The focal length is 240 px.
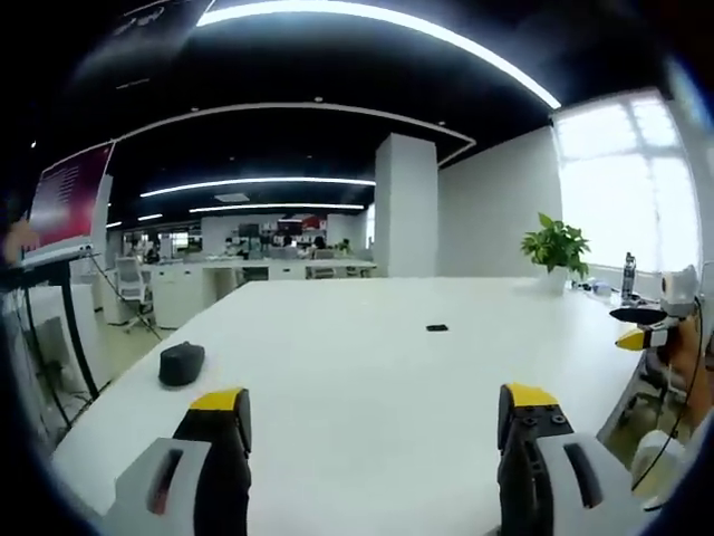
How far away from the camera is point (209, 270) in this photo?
91.40 inches

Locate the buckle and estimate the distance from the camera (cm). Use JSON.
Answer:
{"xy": [436, 327], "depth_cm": 44.1}

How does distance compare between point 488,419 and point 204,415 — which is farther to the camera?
point 488,419

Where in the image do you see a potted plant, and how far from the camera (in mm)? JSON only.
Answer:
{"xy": [556, 248], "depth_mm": 805}

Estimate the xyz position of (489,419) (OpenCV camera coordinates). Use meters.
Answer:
(0.113, 0.128, 0.170)

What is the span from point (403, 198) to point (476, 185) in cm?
113.6

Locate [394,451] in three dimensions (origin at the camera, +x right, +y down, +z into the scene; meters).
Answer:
(0.021, 0.129, 0.145)

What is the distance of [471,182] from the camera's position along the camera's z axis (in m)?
3.114

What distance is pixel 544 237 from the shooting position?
0.864 m

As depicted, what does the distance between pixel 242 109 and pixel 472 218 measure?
3627 millimetres

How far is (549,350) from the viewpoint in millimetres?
297

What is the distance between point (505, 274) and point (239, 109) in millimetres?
4083

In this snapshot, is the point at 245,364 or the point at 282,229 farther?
the point at 282,229

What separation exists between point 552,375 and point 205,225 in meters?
6.298

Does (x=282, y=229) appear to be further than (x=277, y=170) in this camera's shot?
Yes

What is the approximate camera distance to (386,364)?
0.963 feet

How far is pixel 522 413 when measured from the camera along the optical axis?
0.068 meters

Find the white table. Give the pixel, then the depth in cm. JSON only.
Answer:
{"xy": [357, 369], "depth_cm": 28.0}

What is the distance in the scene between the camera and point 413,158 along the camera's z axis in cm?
312.1

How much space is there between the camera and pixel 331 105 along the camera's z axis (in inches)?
89.50
